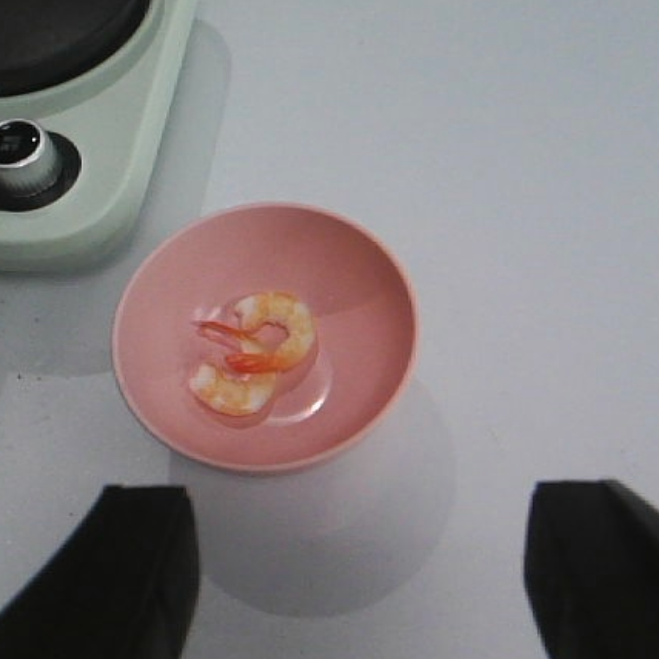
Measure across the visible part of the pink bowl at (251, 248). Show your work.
Actual size ~ 13.1 cm
Opposite edges: (113, 337), (416, 337)
Size in pixels = 416 - 113 = 303 px
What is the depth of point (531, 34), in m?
0.501
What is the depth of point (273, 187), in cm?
44.3
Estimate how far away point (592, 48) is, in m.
0.494
